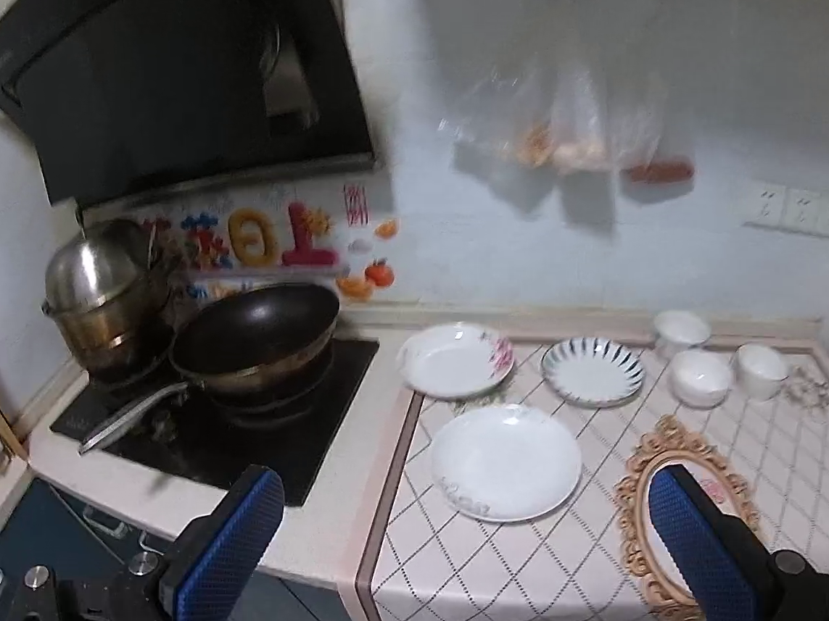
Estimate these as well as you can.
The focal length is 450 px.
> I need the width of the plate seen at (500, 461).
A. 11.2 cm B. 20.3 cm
B. 20.3 cm
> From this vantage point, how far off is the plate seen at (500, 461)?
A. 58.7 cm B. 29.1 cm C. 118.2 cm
A. 58.7 cm
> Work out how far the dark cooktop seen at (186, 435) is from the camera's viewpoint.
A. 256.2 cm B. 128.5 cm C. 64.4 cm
C. 64.4 cm
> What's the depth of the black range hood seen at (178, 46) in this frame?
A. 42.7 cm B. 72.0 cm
A. 42.7 cm
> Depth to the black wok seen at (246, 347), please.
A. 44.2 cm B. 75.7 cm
B. 75.7 cm
